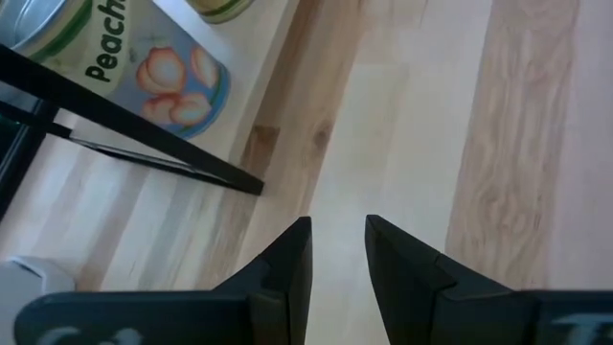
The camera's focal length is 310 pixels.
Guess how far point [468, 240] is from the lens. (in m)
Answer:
0.166
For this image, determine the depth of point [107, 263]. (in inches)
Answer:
10.9
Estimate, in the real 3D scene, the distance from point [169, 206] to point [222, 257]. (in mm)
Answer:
78
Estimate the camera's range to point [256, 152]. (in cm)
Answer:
24.6
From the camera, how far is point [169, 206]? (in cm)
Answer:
26.7
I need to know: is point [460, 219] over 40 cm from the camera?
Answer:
No.
